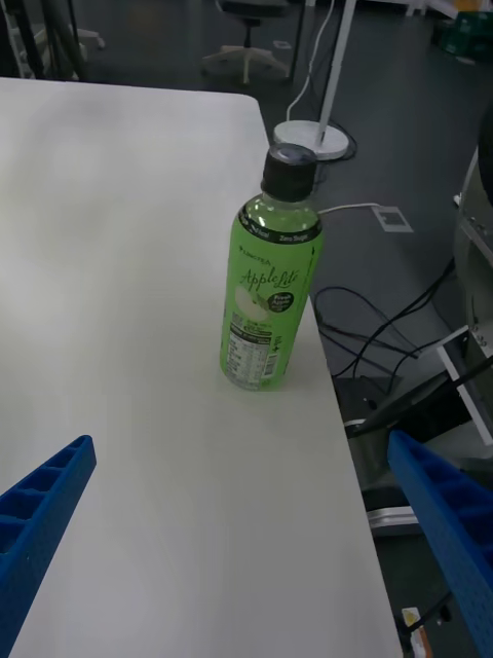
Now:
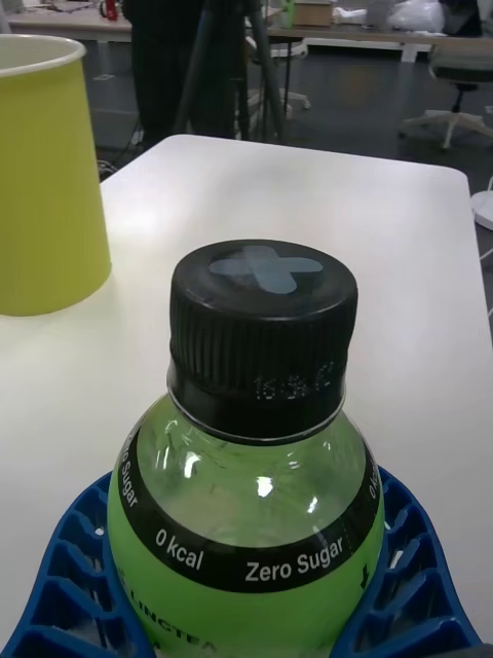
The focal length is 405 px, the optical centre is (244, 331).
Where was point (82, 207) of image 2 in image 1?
out of view
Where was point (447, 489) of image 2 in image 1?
hidden
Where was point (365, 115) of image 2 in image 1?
[164, 53]
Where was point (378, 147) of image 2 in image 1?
[184, 86]
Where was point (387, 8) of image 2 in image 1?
out of view
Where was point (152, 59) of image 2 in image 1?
out of view
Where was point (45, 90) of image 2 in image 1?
out of view
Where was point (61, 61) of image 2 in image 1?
out of view
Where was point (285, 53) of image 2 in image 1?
out of view
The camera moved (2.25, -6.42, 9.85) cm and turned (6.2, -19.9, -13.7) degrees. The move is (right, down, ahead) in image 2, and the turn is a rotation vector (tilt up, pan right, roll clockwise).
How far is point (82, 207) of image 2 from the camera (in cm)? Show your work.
Match in image 1: out of view, so can't triangulate
Depth ≈ 40.4 cm
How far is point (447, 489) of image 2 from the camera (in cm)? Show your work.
Match in image 1: hidden, so can't triangulate
Depth ≈ 29.9 cm
